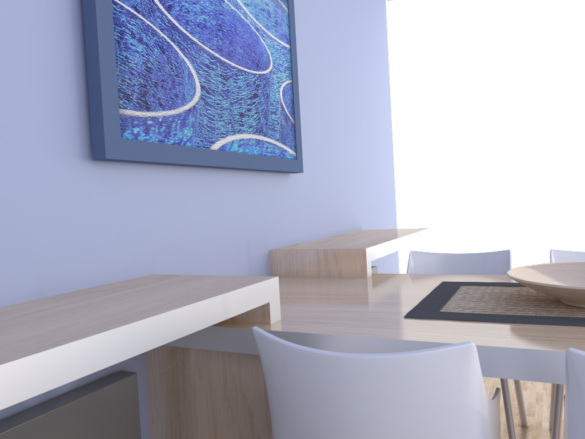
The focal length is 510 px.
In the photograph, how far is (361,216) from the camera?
347cm

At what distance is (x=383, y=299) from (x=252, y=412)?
54 centimetres

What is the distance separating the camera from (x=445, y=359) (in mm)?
856

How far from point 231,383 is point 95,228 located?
59 centimetres

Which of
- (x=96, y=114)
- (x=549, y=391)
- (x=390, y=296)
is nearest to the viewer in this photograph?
(x=96, y=114)

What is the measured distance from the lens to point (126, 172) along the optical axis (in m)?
1.55

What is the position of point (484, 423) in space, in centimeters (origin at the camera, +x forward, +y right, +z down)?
(92, 35, 37)

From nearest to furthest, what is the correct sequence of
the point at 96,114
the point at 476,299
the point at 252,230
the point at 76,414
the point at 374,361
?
1. the point at 374,361
2. the point at 76,414
3. the point at 96,114
4. the point at 476,299
5. the point at 252,230

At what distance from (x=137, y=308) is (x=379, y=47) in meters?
3.47

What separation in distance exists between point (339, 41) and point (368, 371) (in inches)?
107

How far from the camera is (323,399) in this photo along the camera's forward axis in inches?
36.9

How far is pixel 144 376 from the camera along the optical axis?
5.20 ft

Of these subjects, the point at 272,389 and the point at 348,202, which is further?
the point at 348,202

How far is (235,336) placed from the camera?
1360 mm

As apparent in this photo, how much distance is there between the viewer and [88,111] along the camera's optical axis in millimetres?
1428

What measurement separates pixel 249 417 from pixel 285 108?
56.3 inches

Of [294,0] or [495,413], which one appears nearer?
[495,413]

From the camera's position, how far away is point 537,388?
267cm

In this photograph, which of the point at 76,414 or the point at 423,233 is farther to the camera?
the point at 423,233

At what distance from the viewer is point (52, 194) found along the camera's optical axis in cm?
131

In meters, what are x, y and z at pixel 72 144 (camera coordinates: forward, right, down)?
(1.37, -0.60, -0.20)

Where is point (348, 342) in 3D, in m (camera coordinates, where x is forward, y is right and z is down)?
(1.21, 0.13, 0.29)

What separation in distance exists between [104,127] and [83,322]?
2.06ft
